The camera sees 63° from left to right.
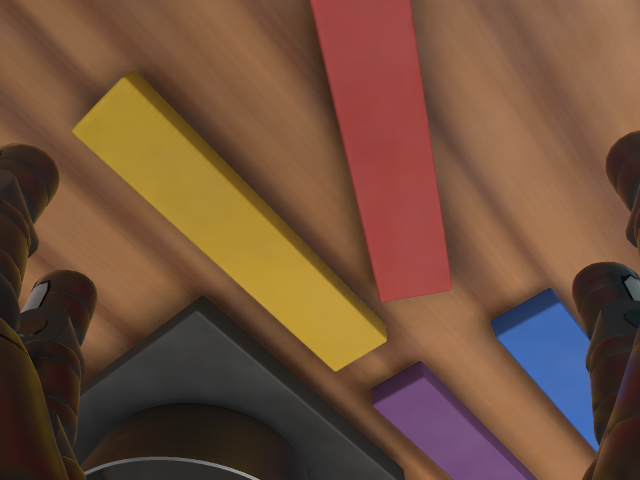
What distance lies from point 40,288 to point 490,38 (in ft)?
0.759

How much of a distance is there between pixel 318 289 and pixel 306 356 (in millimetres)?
74

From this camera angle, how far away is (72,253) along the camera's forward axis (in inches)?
13.19

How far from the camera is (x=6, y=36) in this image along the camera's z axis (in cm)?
26.9

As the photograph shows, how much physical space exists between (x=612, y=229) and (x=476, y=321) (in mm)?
100

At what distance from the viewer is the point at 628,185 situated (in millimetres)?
110

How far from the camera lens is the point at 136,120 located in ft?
0.888

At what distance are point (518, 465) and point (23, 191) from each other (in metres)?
0.412

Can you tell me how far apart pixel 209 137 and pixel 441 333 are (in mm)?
199

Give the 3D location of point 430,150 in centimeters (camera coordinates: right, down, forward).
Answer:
(5.8, -4.7, 27.3)

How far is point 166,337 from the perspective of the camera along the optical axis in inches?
13.07

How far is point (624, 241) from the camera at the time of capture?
31.6 centimetres

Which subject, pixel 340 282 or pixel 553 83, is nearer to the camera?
pixel 553 83

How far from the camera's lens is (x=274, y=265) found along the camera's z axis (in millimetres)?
312

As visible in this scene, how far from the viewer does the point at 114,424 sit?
37.5cm

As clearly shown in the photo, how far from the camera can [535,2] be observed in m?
0.253

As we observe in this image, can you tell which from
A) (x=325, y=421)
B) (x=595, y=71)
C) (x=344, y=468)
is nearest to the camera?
(x=595, y=71)

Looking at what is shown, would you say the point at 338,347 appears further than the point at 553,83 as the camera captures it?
Yes

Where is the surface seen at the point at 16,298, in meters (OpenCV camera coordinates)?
(-0.049, 0.010, 0.085)

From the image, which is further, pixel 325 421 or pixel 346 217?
pixel 325 421

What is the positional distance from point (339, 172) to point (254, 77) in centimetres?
7.0

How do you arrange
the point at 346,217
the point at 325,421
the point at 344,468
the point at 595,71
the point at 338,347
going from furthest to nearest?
1. the point at 344,468
2. the point at 325,421
3. the point at 338,347
4. the point at 346,217
5. the point at 595,71

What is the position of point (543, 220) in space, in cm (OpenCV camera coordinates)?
(13.3, -1.2, 31.1)
